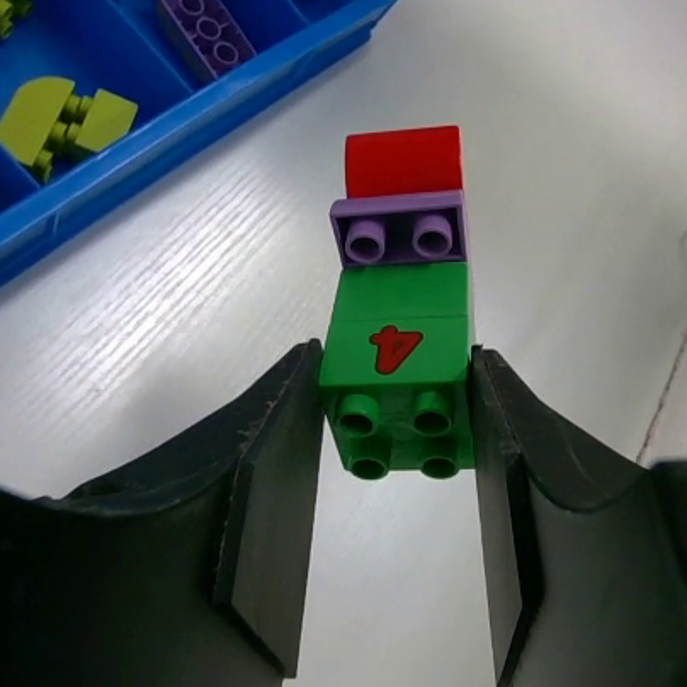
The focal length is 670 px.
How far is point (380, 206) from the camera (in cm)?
15.9
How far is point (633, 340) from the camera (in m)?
0.518
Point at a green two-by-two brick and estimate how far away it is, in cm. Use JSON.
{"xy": [393, 373], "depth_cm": 13.7}
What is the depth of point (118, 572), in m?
0.050
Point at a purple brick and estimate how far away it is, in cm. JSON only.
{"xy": [204, 33], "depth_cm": 37.3}
